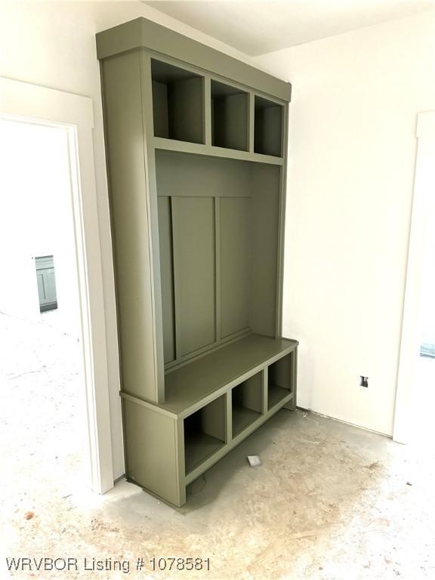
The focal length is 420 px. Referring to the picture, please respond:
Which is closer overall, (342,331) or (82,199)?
(82,199)

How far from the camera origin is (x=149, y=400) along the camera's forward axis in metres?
2.38

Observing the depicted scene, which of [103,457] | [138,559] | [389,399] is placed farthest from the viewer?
[389,399]

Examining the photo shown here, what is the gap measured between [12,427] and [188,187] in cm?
228

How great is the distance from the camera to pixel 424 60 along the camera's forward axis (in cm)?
256

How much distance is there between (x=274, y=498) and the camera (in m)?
2.46

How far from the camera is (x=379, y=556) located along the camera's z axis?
2.04m

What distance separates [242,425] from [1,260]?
481 cm

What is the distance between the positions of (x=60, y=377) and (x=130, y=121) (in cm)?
287

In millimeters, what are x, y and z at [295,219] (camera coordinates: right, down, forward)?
(617, -557, 3277)

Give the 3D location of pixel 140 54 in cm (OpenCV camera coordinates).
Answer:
(-37, -114, 201)

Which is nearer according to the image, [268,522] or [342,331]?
[268,522]

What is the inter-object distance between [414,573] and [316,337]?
168cm

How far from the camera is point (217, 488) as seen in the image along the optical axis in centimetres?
255

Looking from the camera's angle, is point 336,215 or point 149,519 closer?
point 149,519

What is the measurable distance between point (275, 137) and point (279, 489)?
248 cm

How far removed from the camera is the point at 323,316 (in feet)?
10.7

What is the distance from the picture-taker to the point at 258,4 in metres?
2.35

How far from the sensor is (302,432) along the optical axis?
315cm

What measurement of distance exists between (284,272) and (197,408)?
57.9 inches

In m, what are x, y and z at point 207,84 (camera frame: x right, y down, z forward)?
(-0.06, -1.17, 2.38)

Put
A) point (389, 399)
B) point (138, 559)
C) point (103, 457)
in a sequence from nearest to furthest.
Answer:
point (138, 559), point (103, 457), point (389, 399)

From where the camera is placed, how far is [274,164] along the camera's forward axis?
3.07 meters
